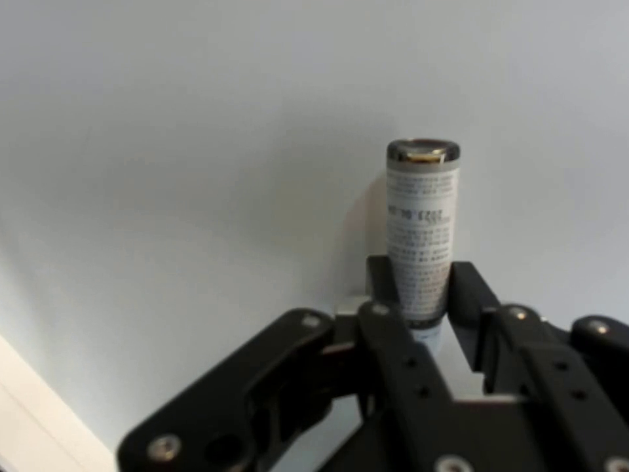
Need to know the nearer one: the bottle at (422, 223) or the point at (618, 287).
bottle at (422, 223)

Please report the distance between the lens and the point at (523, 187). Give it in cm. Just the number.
17.2

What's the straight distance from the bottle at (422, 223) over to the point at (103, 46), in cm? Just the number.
13.1

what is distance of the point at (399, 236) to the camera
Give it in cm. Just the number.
15.5

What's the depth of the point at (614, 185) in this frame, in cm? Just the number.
16.7

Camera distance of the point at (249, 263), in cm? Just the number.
20.1

